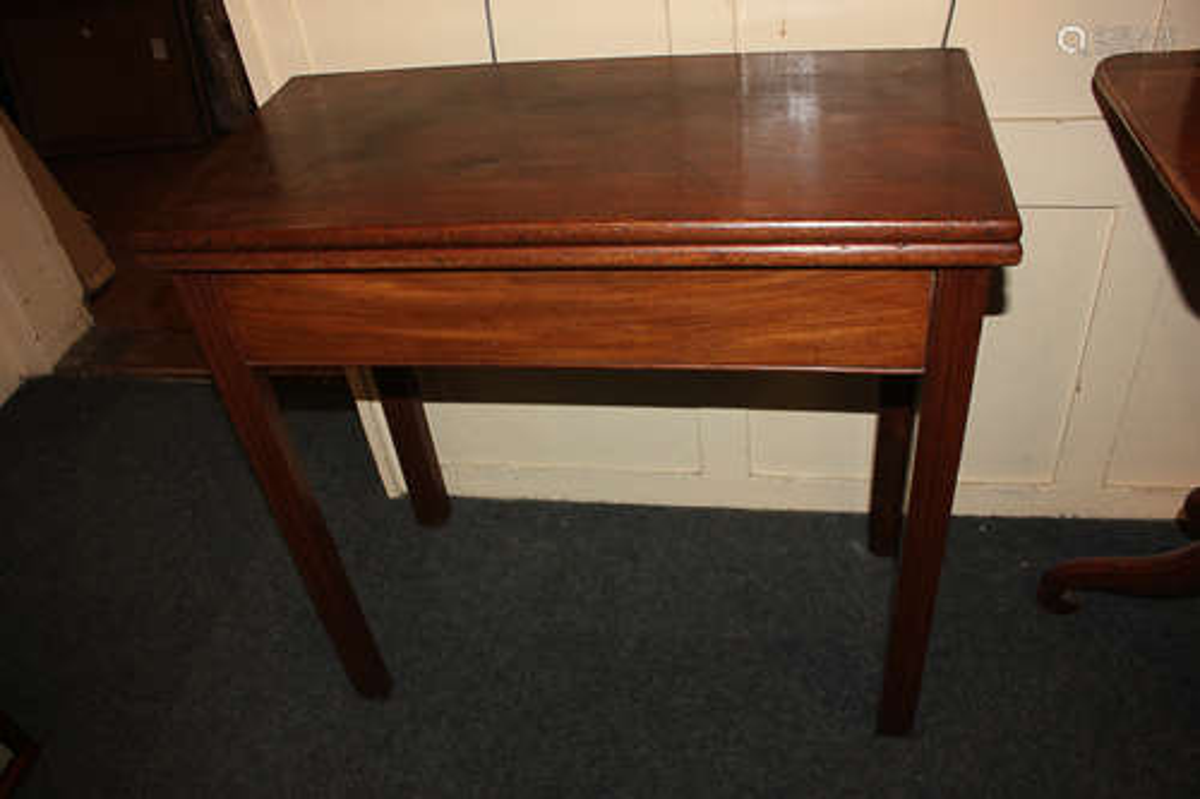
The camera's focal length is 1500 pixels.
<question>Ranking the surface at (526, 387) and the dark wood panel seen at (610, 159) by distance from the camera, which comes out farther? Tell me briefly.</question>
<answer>The surface at (526, 387) is the farther one.</answer>
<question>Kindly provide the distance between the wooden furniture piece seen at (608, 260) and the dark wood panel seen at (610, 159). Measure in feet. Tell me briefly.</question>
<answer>About 0.5 feet.</answer>
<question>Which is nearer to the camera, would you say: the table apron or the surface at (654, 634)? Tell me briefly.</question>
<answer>Closer: the table apron</answer>
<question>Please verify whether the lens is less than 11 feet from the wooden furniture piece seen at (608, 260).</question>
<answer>Yes.</answer>
